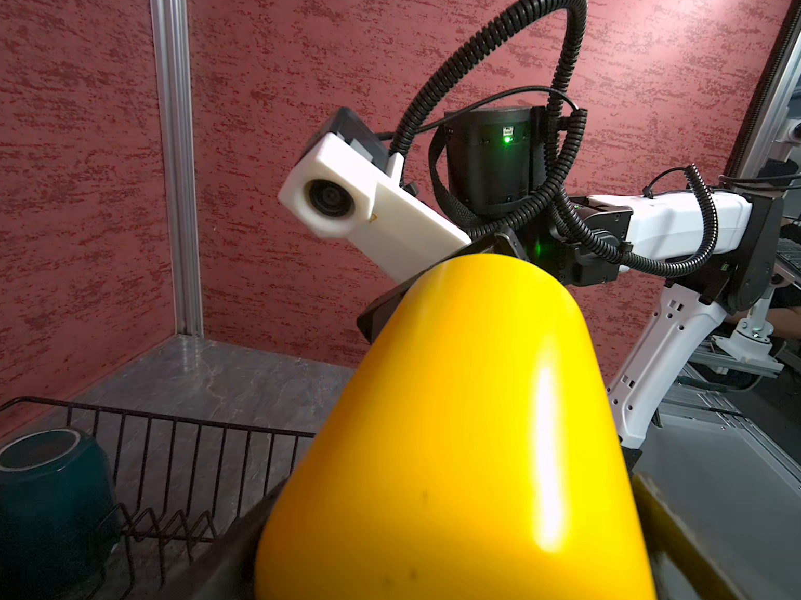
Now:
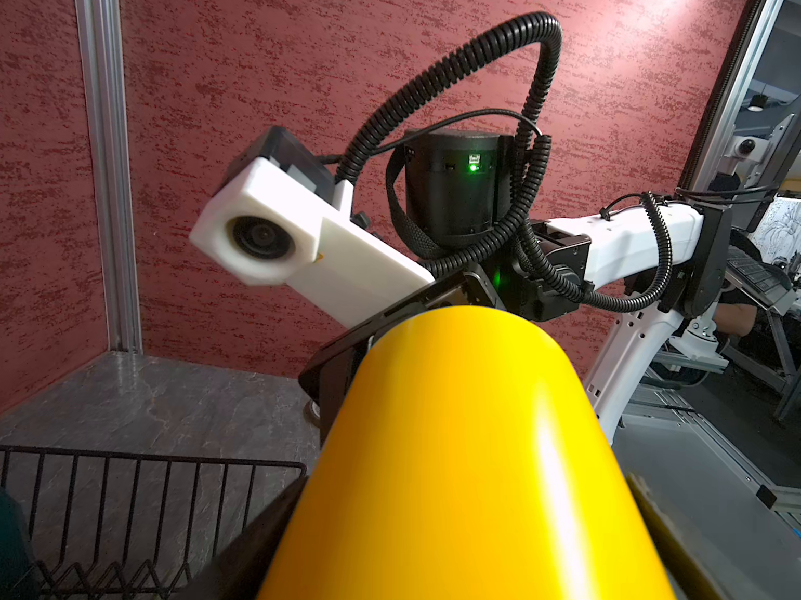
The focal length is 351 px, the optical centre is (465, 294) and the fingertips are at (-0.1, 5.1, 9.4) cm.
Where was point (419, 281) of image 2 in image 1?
[457, 242]
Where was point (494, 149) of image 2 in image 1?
[527, 120]
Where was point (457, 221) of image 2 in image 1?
[495, 190]
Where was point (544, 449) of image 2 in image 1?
[542, 383]
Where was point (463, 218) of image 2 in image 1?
[500, 188]
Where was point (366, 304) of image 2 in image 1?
[412, 261]
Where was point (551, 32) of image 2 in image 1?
out of view
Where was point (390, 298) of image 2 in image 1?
[432, 258]
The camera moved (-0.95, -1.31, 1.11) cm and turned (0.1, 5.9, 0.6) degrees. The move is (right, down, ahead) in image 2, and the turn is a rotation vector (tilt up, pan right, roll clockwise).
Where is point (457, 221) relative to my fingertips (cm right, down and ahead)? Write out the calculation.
In image 1: (495, 190)
Lens distortion: small, but non-square pixels can throw off triangulation
Estimated depth ~ 20.5 cm
Right of the camera ~ -0.5 cm
Down from the camera ~ -4.0 cm
Offset = (right, down, depth) - fingertips = (-0.5, -4.0, 20.5) - (-0.1, 5.1, 9.4) = (-0.4, -9.1, 11.1) cm
Between the fingers? no
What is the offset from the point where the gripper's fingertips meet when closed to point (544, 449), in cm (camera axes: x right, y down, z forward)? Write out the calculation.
In image 1: (542, 383)
Lens distortion: small
Without the rotation = (542, 383) rotated by (-0.1, -5.9, -0.6) degrees = (506, 382)
Parallax in y = 382 - 449 = -67 px
Pixels from centre = 382 - 294 = 88 px
Depth = (focal length * move down - pixels from centre * move ahead) / parallax = (351 * (-1.31) - 88 * 1.11) / (-67) = (-459.81 - 97.68) / (-67) = -557.49 / (-67) = 8.3 cm
Right of the camera ~ 1.9 cm
Down from the camera ~ 3.4 cm
Offset = (right, down, depth) - fingertips = (1.9, 3.4, 8.3) - (-0.1, 5.1, 9.4) = (2.0, -1.7, -1.1) cm
Between the fingers? no
